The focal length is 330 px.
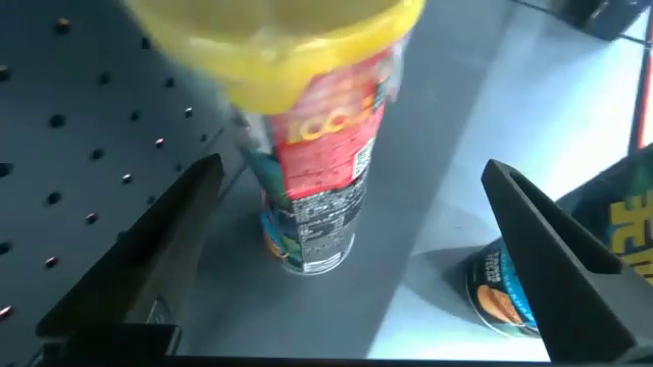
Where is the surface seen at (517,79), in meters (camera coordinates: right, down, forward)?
(0.200, -0.113, 0.345)

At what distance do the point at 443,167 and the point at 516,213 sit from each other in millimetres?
188

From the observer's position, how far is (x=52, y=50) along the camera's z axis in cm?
11.3

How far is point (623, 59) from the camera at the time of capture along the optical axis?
369 millimetres

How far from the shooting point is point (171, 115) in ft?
0.579

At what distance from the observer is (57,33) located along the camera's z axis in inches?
4.43

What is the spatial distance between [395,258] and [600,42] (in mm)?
368

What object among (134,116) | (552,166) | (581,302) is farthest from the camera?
(552,166)

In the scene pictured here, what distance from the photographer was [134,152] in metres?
0.164

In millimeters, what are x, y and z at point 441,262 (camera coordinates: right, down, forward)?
(85, 55, 245)

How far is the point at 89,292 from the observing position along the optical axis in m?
0.071

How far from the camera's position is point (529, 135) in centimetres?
30.9

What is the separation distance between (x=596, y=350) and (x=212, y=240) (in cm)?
22.1

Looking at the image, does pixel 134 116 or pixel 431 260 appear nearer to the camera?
pixel 134 116

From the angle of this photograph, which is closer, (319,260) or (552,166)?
(319,260)

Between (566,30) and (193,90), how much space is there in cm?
42.7

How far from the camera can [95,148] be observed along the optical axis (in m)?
0.143
